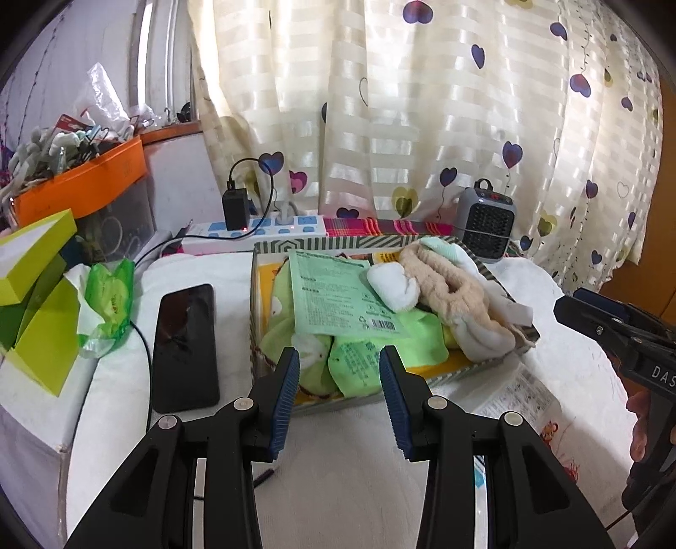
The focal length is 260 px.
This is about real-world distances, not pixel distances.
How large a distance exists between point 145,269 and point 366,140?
432mm

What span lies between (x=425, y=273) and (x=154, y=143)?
1.799 feet

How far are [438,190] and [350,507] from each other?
535 millimetres

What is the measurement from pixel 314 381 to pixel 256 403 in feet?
0.46

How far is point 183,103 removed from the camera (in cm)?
36.1

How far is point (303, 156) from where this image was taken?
0.44 metres

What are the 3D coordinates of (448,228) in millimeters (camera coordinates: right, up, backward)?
(250, 133, -541)

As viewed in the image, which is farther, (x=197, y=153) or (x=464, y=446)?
(x=197, y=153)

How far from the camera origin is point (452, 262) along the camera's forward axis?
26.8 cm

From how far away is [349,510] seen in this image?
14.6 centimetres

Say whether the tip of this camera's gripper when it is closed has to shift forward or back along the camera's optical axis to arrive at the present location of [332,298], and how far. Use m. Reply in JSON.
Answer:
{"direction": "forward", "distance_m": 0.119}

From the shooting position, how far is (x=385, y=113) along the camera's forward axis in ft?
1.27

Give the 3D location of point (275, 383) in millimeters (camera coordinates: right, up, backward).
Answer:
(-23, -36, -90)

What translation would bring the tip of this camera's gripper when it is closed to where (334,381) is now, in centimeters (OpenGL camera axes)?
(-0.3, -4.9, -9.0)

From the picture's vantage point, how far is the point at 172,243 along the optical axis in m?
0.40

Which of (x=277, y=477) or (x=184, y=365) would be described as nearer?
(x=277, y=477)

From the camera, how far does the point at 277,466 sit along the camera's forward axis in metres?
0.17

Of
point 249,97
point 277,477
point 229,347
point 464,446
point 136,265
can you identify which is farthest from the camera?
point 136,265

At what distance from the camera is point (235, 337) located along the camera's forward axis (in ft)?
0.87

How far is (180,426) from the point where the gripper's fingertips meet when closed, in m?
0.08

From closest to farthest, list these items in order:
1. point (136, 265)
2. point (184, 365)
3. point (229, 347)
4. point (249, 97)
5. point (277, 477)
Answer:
point (277, 477) < point (184, 365) < point (229, 347) < point (249, 97) < point (136, 265)

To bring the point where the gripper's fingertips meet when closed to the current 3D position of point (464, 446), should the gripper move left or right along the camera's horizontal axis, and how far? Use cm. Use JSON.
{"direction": "right", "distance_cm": 3.5}

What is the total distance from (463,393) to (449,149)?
0.42m

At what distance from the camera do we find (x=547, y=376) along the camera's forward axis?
239 millimetres

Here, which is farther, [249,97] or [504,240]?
[504,240]

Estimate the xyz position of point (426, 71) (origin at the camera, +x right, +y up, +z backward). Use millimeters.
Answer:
(162, 393, -331)

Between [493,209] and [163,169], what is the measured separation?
2.070ft
